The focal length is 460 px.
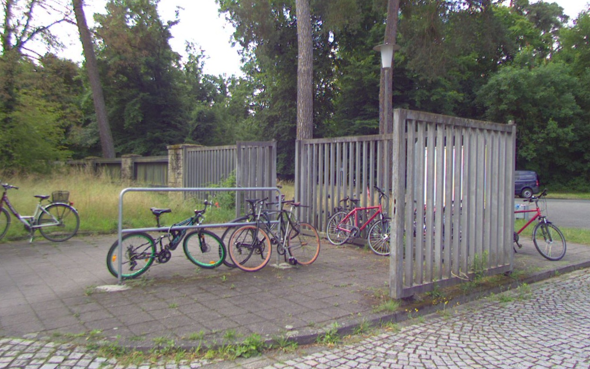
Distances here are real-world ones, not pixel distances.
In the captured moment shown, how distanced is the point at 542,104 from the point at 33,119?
37.9 m

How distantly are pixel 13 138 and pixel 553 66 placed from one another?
40445 mm

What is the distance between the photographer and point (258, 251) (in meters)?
7.09

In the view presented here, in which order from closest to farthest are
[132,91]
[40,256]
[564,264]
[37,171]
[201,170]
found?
1. [40,256]
2. [564,264]
3. [201,170]
4. [37,171]
5. [132,91]

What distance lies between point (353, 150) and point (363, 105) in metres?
29.4

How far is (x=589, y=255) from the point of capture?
897 centimetres

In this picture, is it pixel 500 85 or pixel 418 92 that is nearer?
pixel 418 92

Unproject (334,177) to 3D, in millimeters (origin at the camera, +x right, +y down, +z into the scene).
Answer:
(848, -143, 10022)

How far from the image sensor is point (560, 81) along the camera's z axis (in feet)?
133

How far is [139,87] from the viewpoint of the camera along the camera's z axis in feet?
160

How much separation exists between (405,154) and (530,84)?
39.7 meters

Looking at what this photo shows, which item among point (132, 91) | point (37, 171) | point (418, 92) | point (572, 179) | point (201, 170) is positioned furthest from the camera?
point (132, 91)

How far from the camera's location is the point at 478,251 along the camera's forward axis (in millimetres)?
6243

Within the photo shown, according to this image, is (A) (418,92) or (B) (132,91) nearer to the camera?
(A) (418,92)

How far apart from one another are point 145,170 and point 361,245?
13.4 m

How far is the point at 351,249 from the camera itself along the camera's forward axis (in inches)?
349

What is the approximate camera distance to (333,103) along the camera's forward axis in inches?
1723

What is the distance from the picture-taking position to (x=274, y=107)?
40703 mm

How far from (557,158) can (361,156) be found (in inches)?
1638

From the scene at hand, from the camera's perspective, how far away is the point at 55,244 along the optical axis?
8.21m

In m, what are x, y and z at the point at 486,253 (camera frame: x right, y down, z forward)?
(2.61, 0.90, 6.35)

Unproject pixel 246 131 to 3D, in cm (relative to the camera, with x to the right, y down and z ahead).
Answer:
(-504, -537, 4879)

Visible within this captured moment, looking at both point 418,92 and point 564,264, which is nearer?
point 564,264
